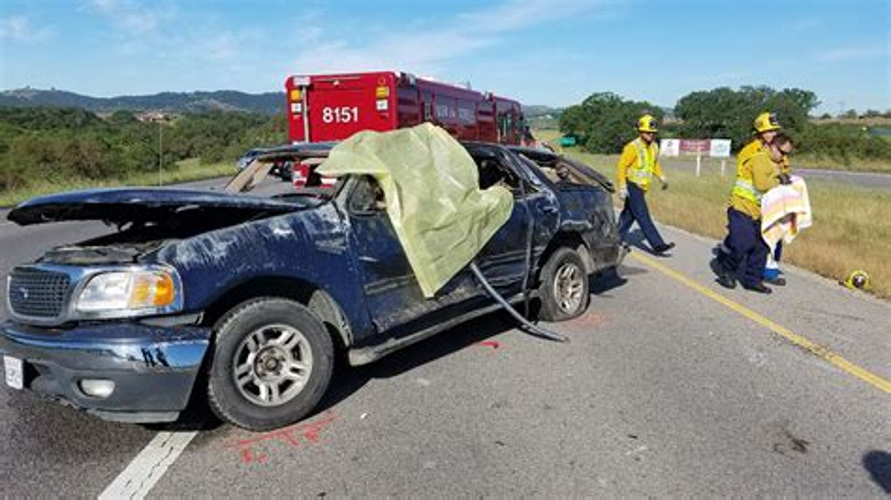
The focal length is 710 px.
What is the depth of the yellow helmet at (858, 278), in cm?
828.9
